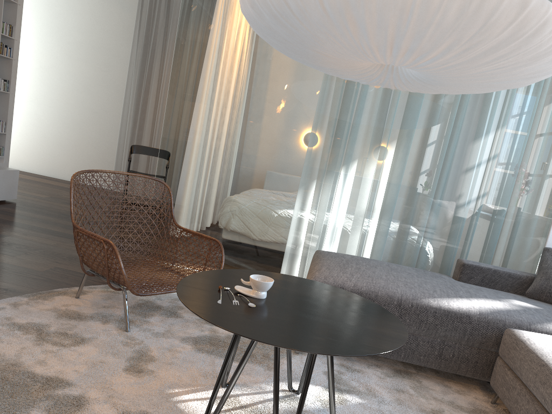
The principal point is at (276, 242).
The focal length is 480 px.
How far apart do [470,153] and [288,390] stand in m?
2.19

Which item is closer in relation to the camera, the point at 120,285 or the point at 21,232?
the point at 120,285

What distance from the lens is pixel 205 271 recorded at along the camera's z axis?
6.40 ft

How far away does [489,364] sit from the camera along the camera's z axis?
236cm

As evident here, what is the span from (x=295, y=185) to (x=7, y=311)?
2014 mm

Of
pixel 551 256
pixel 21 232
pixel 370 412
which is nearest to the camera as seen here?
pixel 370 412

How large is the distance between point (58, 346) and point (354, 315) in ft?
4.21

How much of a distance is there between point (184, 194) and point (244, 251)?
2.06 feet

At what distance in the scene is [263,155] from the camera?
11.5ft

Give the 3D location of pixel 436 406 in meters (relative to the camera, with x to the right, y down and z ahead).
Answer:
(0.74, 0.75, 2.20)

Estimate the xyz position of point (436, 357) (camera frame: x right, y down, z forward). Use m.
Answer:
(0.81, 0.57, 2.39)

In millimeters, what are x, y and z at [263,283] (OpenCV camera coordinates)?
(-46, 145, 1715)

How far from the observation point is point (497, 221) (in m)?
3.35

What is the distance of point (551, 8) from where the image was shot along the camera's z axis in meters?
1.55

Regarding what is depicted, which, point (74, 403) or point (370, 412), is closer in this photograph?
point (74, 403)

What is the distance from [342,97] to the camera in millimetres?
3359

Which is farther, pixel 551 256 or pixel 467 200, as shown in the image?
pixel 467 200

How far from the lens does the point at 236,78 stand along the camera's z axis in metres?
3.43

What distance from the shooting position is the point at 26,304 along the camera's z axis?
7.97 feet

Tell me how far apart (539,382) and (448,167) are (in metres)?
1.84

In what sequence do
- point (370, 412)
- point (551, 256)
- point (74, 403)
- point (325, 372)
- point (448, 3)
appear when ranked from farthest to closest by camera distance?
1. point (551, 256)
2. point (325, 372)
3. point (370, 412)
4. point (74, 403)
5. point (448, 3)

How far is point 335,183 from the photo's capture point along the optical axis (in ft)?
11.3

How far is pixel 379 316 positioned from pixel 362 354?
440mm
